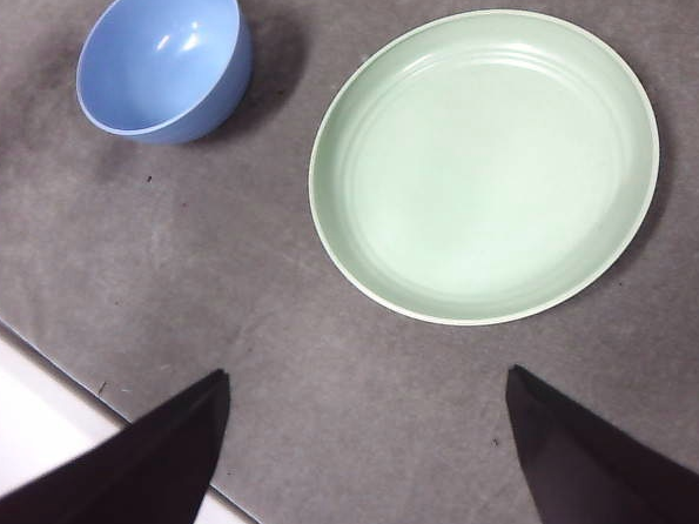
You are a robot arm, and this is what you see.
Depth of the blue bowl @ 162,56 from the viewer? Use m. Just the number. 0.434
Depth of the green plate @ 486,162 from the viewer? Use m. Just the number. 0.328
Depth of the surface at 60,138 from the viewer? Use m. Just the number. 0.465
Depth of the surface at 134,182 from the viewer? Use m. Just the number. 0.422
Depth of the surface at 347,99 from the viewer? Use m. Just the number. 0.354
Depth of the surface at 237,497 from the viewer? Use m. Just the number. 0.322
